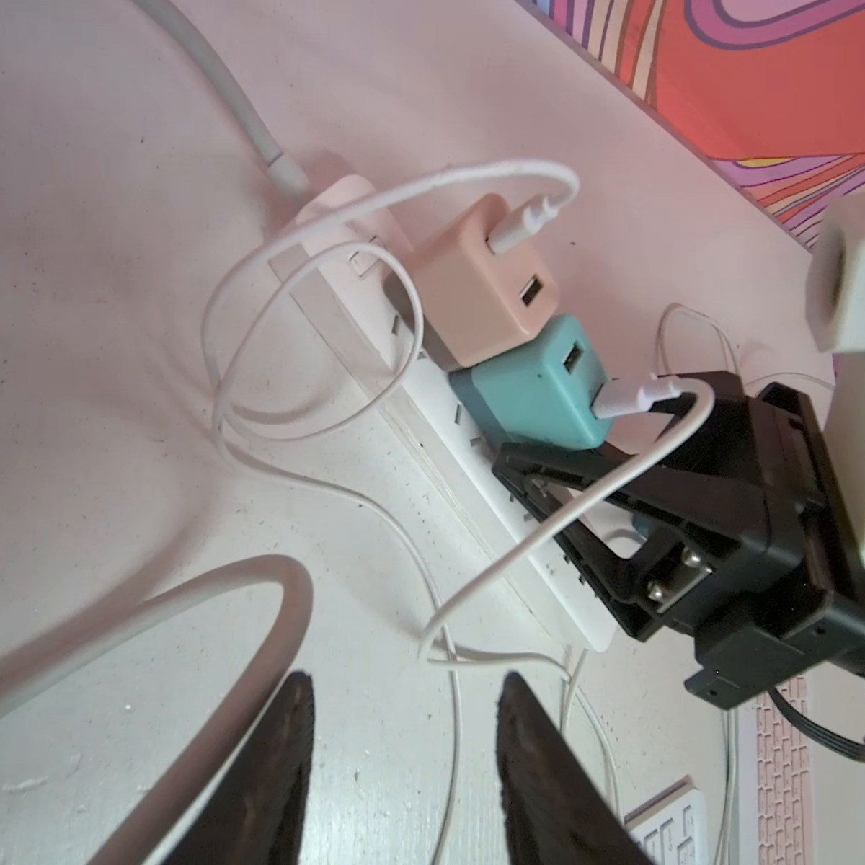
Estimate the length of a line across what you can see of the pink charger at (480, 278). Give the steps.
Actual span ≈ 4.0 cm
Endpoints: (422, 302), (539, 256)
Span in pixels = √((539 - 422)² + (302 - 256)²) = 126 px
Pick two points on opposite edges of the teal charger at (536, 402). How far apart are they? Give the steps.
Actual span ≈ 4.8 cm
Endpoints: (483, 432), (603, 367)
Span in pixels = √((603 - 483)² + (432 - 367)²) = 136 px
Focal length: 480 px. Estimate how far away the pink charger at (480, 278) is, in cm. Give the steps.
Distance from the camera = focal length × actual span / span in pixels = 480 × 4.0 / 126 = 15.2 cm
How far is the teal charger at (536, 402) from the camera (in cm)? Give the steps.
Distance from the camera = focal length × actual span / span in pixels = 480 × 4.8 / 136 = 16.9 cm
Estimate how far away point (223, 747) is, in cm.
8.7
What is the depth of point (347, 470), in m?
0.185
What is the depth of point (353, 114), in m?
0.205
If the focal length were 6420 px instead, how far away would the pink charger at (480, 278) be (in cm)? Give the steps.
Distance from the camera = focal length × actual span / span in pixels = 6420 × 4.0 / 126 = 203.8 cm
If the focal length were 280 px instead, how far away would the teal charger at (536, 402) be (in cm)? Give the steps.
Distance from the camera = focal length × actual span / span in pixels = 280 × 4.8 / 136 = 9.9 cm
